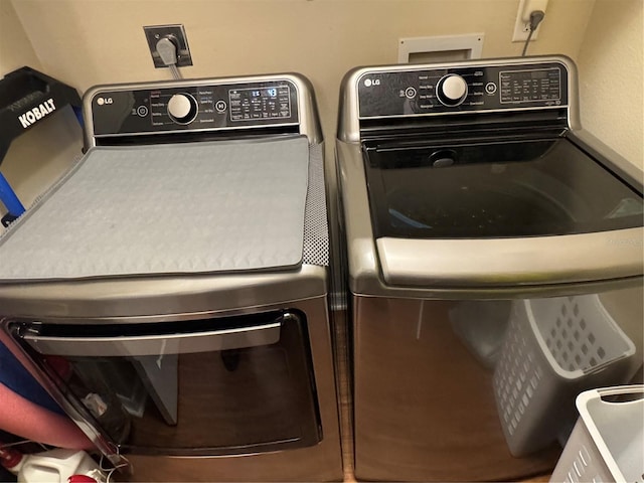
How far back from the lens is the power cord located at column 533, row 26 (feet)? Reply in plain English.
From where the picture was taken, the power cord located at column 533, row 26 is about 5.9 feet away.
Between the digital display located at column 260, row 103 and the washer lid located at column 494, row 190, which is further from where the shot was taken? Reply in plain English.
Of the washer lid located at column 494, row 190 and the digital display located at column 260, row 103, the more remote from the camera is the digital display.
The dryer control panel located at column 194, row 108 — depth (feet)? Reply in plain English.
The distance between the lens and the dryer control panel located at column 194, row 108 is 5.5 feet.
what depth is the point at column 47, row 208 at
In feet, please. Reply in plain English.
The scene depth at the point at column 47, row 208 is 4.7 feet.
How far is the washer lid located at column 494, row 190 to the digital display located at column 260, row 103 (feet)? Reply in plain English.
The washer lid located at column 494, row 190 and the digital display located at column 260, row 103 are 2.2 feet apart.
Report the depth value at the point at column 66, row 300. In feet, please. Reply in plain English.
The point at column 66, row 300 appears at a camera distance of 4.1 feet.
